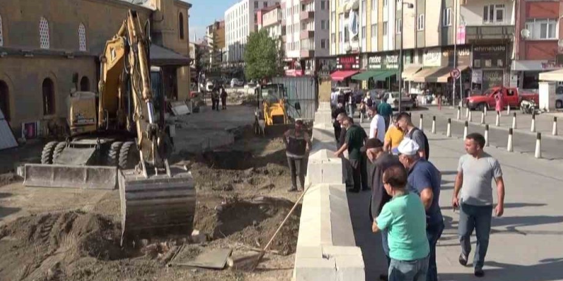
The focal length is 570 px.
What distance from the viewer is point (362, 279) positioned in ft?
14.7

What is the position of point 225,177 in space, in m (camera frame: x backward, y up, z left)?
(-14.88, -0.97, 1.46)

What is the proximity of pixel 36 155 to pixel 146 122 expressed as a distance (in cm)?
1063

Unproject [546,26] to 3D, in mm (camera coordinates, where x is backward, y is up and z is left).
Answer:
(-41332, 8054, -18580)

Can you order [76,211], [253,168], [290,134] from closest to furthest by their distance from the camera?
[76,211] < [290,134] < [253,168]

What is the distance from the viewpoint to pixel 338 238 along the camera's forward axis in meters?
5.69

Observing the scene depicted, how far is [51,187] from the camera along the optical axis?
14155 millimetres

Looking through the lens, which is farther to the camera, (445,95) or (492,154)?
(445,95)

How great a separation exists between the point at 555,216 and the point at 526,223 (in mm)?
863

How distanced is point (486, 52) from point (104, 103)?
3416cm

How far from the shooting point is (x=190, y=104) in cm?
4113

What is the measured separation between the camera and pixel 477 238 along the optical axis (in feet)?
22.7

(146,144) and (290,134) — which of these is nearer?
(146,144)

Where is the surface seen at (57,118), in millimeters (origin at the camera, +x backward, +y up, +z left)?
(-25657, 993, 10278)

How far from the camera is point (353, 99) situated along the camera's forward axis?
3628cm

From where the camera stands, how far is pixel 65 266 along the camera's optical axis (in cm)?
759

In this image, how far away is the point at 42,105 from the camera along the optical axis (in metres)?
25.4

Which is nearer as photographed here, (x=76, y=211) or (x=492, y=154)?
(x=76, y=211)

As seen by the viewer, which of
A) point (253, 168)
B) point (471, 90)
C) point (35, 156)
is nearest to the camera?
point (253, 168)

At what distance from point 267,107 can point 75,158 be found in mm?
12043

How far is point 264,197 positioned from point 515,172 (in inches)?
276

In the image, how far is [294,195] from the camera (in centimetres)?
1260

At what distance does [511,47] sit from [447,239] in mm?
37132
